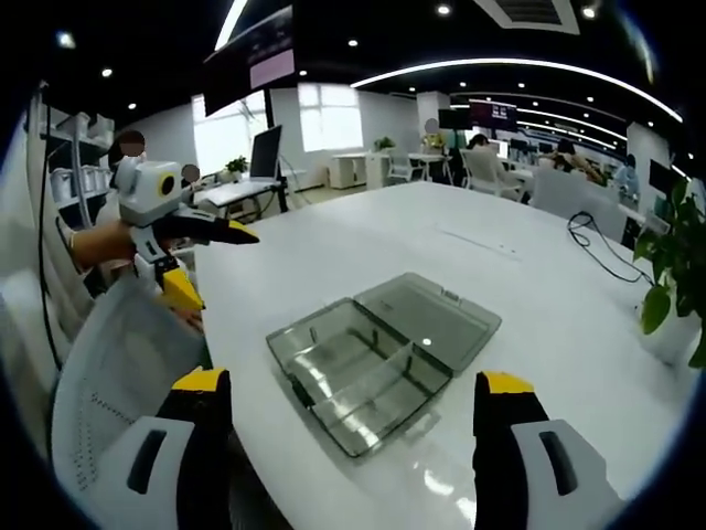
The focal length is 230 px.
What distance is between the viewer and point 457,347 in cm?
22.4

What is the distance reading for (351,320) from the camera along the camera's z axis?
0.30 metres

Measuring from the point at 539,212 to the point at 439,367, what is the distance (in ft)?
3.03

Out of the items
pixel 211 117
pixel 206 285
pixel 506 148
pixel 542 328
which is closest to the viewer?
pixel 542 328

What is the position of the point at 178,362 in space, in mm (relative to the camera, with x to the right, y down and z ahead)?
(-219, 115, 215)

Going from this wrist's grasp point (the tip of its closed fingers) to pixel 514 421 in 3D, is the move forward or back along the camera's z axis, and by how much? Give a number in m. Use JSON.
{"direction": "back", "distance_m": 0.071}

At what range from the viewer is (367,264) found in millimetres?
450

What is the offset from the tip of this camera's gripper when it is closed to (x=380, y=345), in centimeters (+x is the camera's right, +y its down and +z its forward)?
(2.7, 2.5, 13.7)

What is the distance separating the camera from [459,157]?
3.40 meters

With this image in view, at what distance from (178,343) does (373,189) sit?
155.42 inches

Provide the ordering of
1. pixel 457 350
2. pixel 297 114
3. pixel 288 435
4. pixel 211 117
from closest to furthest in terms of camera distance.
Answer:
pixel 288 435, pixel 457 350, pixel 211 117, pixel 297 114

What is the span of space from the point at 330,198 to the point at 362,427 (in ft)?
13.45

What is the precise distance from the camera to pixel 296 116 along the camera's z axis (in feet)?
13.06

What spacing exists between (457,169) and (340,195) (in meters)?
2.16

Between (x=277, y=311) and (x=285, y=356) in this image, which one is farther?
(x=277, y=311)

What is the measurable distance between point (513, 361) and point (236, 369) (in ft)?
1.12

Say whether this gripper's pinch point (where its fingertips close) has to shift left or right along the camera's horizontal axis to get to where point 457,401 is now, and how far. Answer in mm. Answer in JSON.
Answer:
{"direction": "right", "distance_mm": 102}

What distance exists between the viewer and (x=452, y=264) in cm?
42.4

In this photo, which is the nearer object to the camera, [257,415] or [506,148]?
[257,415]

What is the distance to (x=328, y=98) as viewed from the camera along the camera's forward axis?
4.12 metres

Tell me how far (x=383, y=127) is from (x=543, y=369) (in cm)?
605.0

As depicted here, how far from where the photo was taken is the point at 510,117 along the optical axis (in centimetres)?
173.9

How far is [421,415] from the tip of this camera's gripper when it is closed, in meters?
0.07

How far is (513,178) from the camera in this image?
6.112ft

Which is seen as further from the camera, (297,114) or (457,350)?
(297,114)

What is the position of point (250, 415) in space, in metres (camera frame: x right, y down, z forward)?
(-0.108, 0.153, 0.195)

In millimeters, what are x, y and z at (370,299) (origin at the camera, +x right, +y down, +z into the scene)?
(22, 39, 307)
